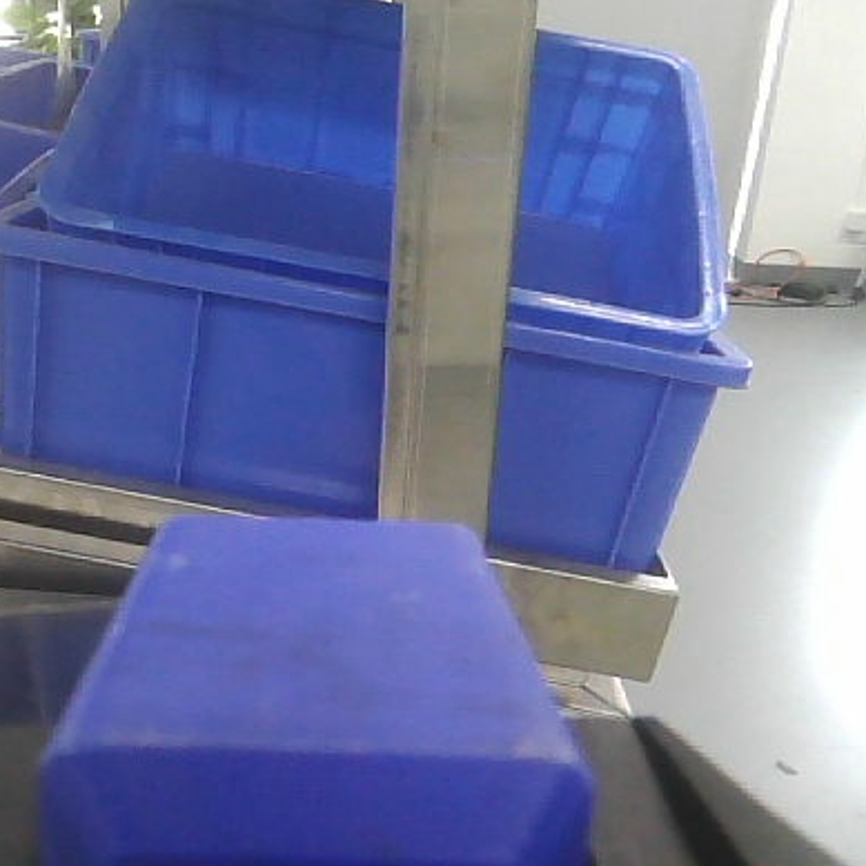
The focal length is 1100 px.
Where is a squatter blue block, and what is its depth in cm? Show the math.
Position in the image: (315, 771)
Endpoints: (43, 791), (591, 791)
Span in pixels = 591 - 43 = 548 px
True span ≈ 3.9 cm
Distance from the camera = focal length * true span / span in pixels = 1100 * 3.9 / 548 = 7.8 cm
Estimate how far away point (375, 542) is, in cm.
11.3
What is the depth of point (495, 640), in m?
0.093
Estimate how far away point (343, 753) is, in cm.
7.7
